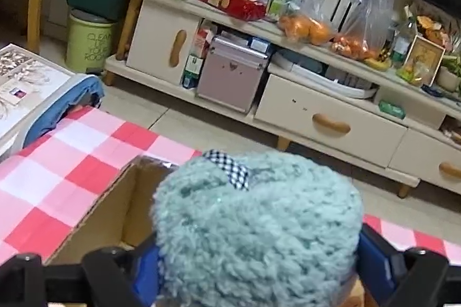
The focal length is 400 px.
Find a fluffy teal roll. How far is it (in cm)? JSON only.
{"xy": [260, 239], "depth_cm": 10.3}
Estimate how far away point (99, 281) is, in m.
0.08
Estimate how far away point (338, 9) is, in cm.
143.0
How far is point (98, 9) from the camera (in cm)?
131.7
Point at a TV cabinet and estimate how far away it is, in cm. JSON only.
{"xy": [323, 107], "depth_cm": 128.3}
